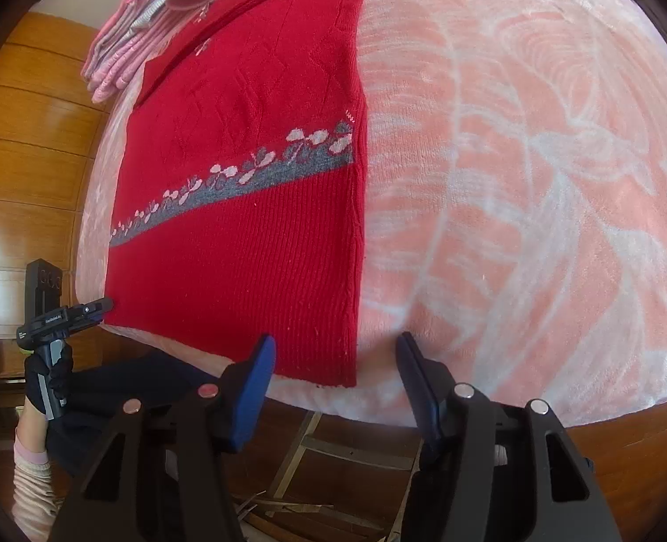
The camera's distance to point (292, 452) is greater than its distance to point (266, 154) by thirty-eight centimetres.
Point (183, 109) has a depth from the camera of twenty-three centimetres.
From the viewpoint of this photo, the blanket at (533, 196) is nine centimetres away.
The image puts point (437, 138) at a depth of eleven centimetres.
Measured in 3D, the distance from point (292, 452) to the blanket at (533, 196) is sixty-eight centimetres.
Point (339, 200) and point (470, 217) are six centimetres apart.
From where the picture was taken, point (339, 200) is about thirteen centimetres away.
